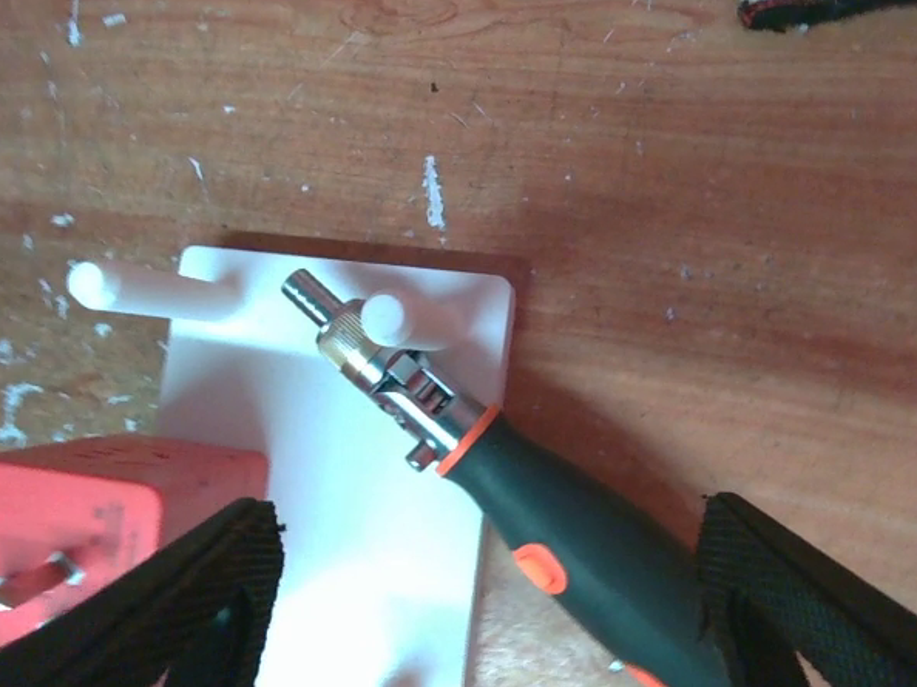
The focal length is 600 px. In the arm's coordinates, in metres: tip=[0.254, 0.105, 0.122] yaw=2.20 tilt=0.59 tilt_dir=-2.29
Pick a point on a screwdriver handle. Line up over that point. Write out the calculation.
Screwdriver handle: at (584, 544)
Where the gripper would land: (532, 461)
Offset right in the picture ≈ 0.014 m
Offset up in the picture ≈ -0.021 m
Picture right, in the arm's axes = (cos(yaw), sin(yaw)) = (cos(2.20), sin(2.20)) = (-0.589, 0.808)
Picture up, in the arm's axes = (-sin(yaw), cos(yaw)) = (-0.808, -0.589)
Move = offset right × picture right + offset up × picture up = 0.014 × (-0.589, 0.808) + (-0.021) × (-0.808, -0.589) = (0.009, 0.024) m
Goal = tip + move = (0.254, 0.105) + (0.009, 0.024) = (0.263, 0.129) m
Distance to move = √(0.009² + 0.024²) = 0.026 m
Lined up before moving (within 0.02 m)? 0.026 ≥ 0.02, so no
